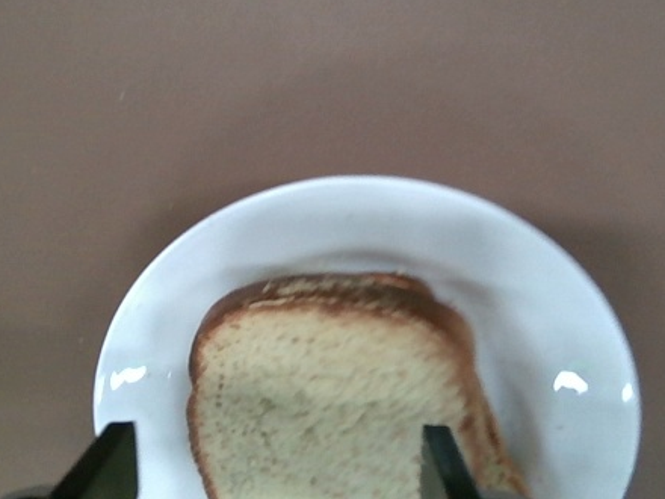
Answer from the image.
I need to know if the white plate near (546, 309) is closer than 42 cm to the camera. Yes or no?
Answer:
yes
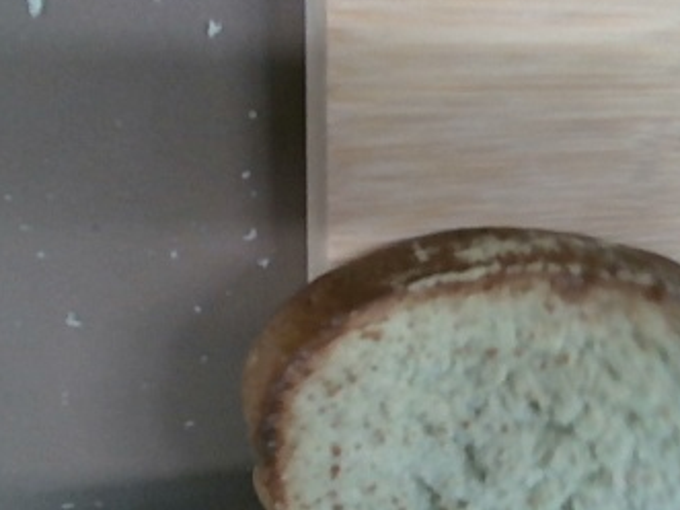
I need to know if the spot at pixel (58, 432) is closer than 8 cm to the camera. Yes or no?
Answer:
no
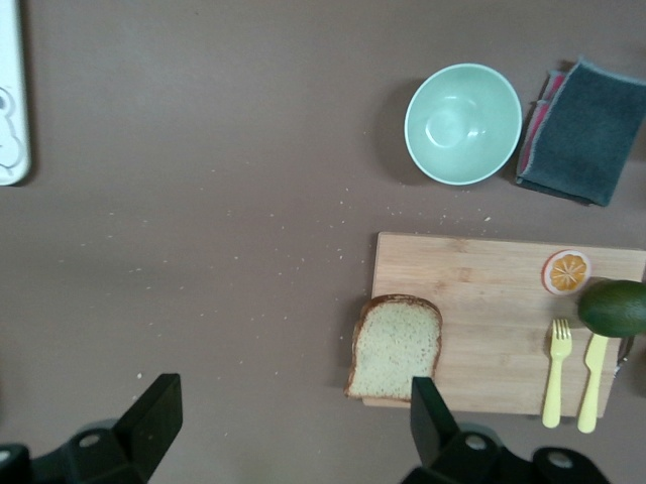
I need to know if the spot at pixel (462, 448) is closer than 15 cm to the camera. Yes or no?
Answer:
yes
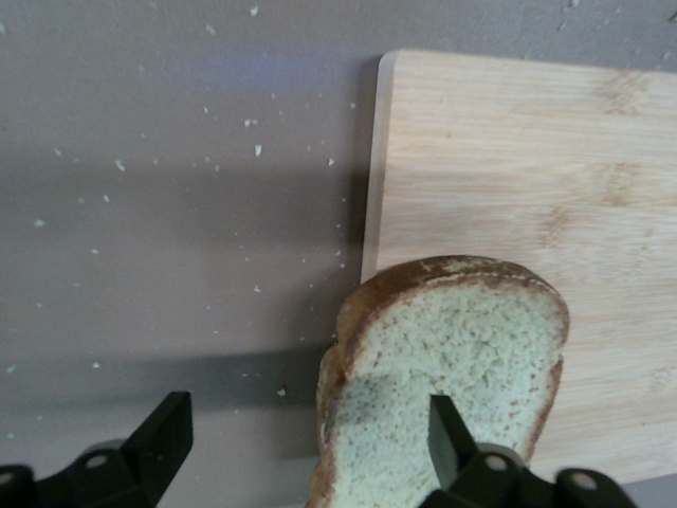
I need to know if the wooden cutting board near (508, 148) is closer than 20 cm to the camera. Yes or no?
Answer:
yes
